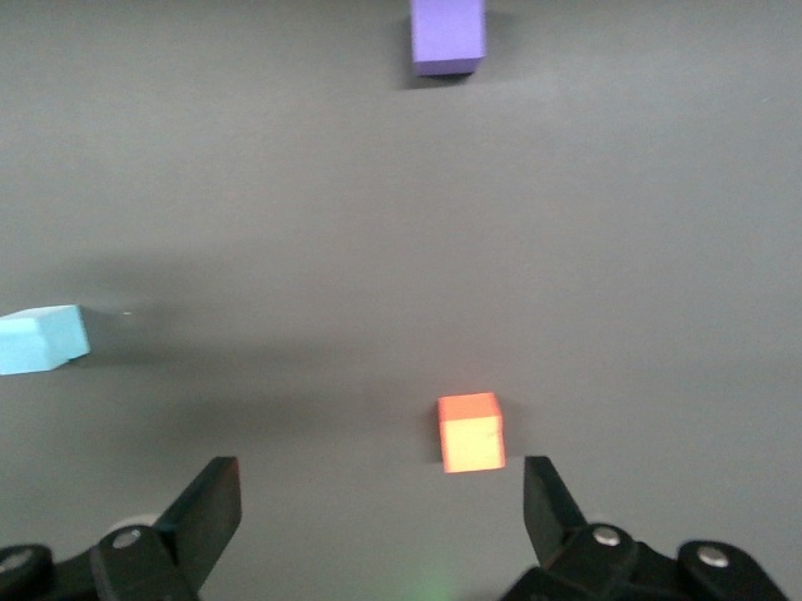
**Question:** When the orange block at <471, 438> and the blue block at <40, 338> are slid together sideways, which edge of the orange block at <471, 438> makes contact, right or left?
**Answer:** left

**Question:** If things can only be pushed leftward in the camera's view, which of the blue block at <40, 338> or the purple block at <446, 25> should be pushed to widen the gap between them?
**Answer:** the blue block

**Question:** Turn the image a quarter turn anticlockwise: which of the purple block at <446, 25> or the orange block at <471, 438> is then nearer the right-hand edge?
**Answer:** the orange block

